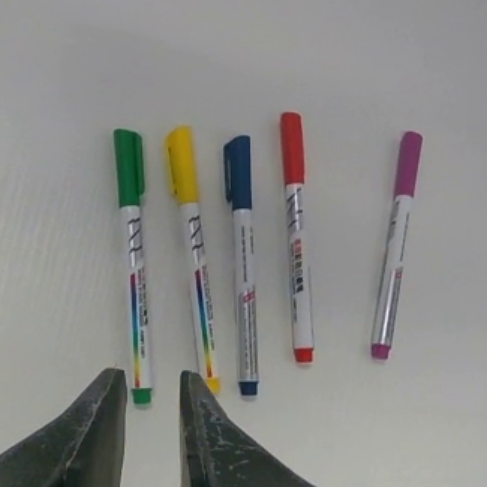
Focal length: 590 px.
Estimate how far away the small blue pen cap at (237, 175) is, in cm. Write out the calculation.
Actual size: about 3.9 cm
Endpoints: (236, 138), (239, 209)
Apparent size = sqrt((239 - 236)^2 + (209 - 138)^2) = 71 px
Depth = focal length * actual size / apparent size = 590 * 3.9 / 71 = 32.4 cm
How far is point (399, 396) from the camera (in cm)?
34.6
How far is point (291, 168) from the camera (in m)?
0.332
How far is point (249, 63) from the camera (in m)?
0.340
